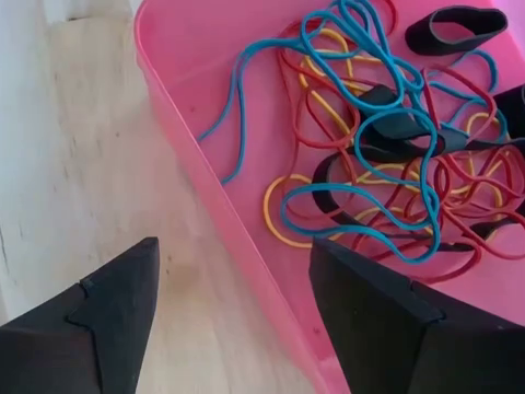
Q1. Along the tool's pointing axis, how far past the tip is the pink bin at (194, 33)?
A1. 4.6 in

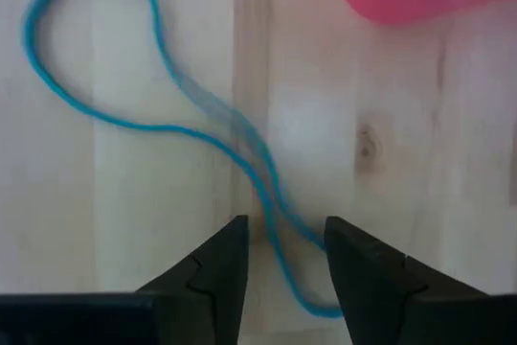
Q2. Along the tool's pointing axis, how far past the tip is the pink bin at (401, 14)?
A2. 1.1 in

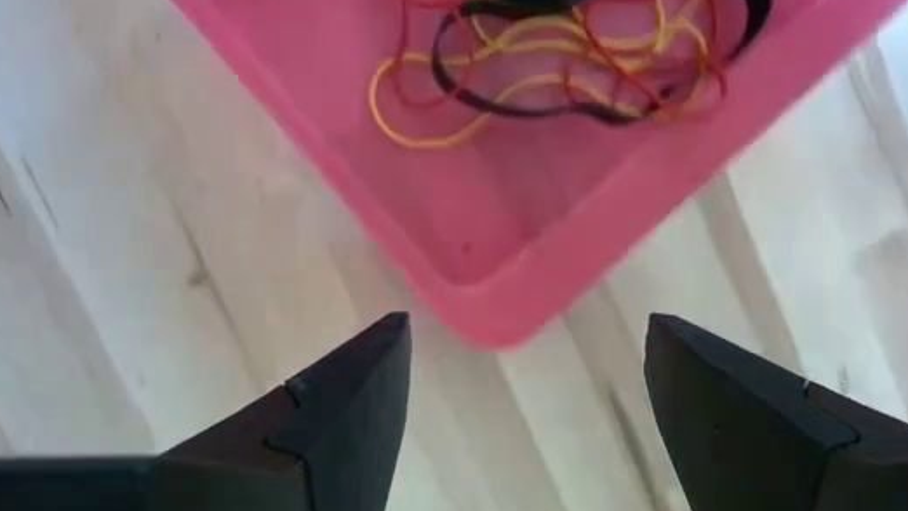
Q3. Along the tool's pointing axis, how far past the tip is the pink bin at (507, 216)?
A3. 5.3 in

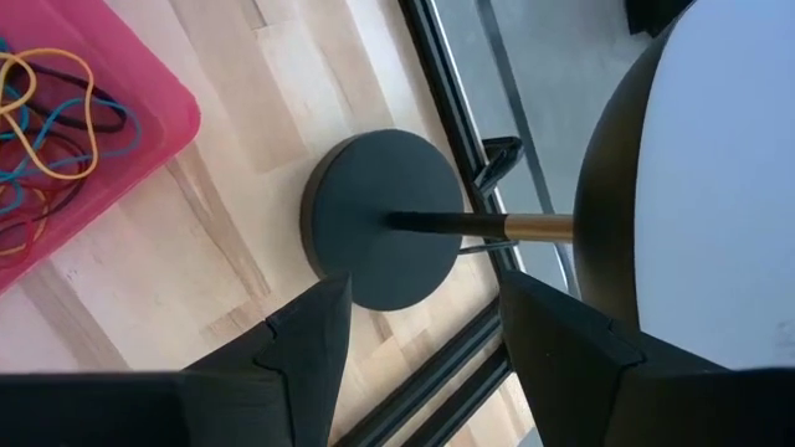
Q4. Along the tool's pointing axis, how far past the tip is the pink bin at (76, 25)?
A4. 6.5 in

